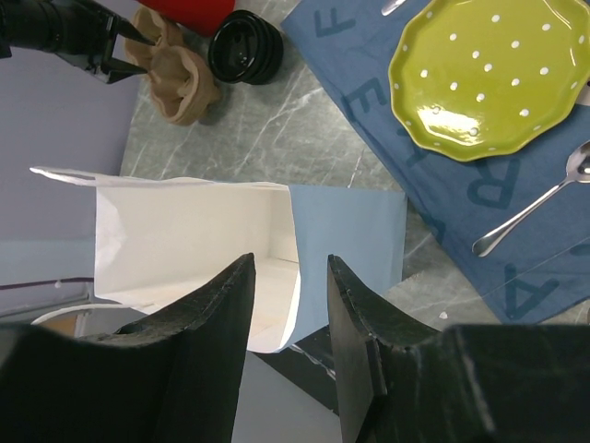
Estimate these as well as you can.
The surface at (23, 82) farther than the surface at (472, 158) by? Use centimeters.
21.3 cm
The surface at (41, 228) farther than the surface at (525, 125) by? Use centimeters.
34.6 cm
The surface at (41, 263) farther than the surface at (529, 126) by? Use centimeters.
37.6 cm
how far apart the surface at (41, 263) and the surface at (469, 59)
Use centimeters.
84.7 cm
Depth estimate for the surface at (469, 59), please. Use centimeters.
39.8 cm
